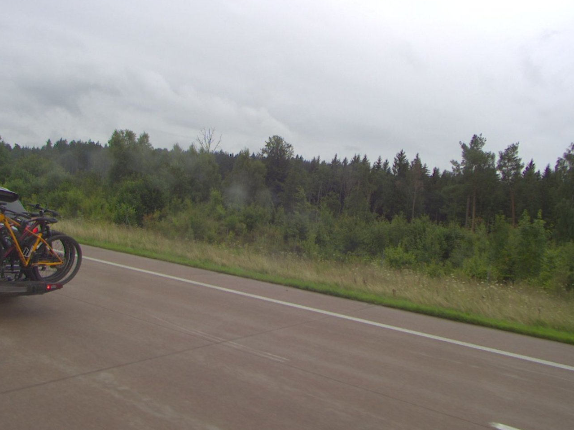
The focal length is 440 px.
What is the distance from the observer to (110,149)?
69976 millimetres

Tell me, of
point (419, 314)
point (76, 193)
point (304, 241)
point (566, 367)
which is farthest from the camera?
point (76, 193)

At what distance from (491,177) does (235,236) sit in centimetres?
5108

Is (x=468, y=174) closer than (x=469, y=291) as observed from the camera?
No

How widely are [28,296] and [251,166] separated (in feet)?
207

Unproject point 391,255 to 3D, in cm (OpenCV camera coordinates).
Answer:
(670, 252, 2868)

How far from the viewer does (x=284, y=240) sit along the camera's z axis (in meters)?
36.0

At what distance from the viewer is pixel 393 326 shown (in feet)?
28.3

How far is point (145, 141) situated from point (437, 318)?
6935cm

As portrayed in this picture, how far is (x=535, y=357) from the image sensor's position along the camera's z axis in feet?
25.0

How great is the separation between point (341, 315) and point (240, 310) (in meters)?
2.25

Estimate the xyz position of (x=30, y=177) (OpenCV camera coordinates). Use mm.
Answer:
(-32369, -4579, 54751)

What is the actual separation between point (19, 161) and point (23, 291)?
75003 mm

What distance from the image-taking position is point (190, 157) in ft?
248

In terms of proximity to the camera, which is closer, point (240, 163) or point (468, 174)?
point (240, 163)

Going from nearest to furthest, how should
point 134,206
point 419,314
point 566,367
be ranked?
point 566,367, point 419,314, point 134,206

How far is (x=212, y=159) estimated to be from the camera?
76471 mm

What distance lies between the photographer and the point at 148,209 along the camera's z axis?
41852 mm

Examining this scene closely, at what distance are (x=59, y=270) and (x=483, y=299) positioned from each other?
15578 mm

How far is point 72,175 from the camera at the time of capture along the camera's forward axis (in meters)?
52.4

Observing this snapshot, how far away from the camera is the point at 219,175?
7493 cm

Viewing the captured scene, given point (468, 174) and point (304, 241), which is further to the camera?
point (468, 174)

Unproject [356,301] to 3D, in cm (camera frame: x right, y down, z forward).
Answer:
(179, 219, 1157)
